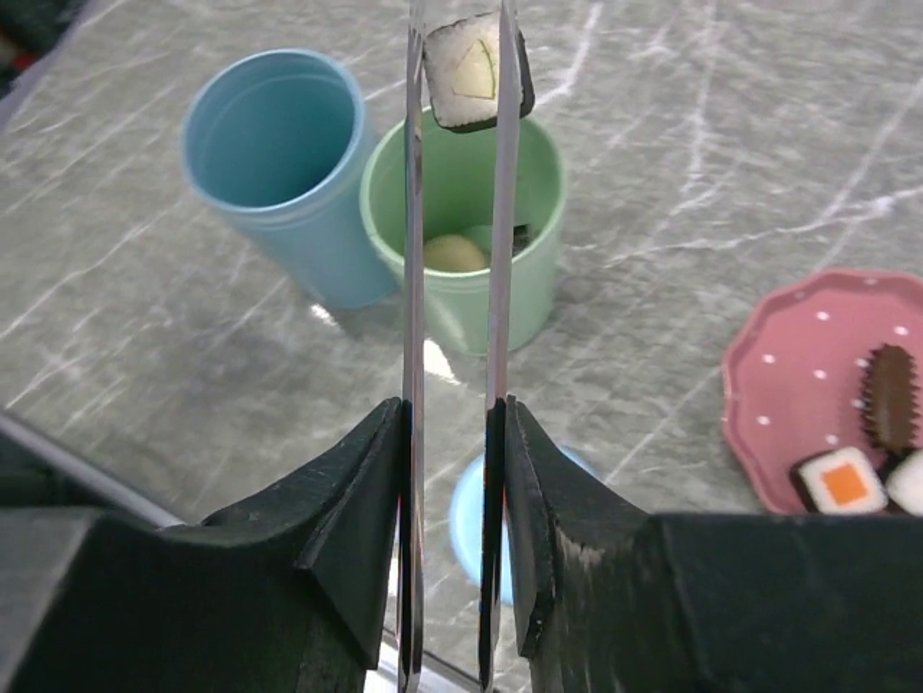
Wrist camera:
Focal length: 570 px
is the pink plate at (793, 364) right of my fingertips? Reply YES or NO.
YES
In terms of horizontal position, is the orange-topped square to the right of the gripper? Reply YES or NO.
YES
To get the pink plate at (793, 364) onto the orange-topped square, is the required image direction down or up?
down
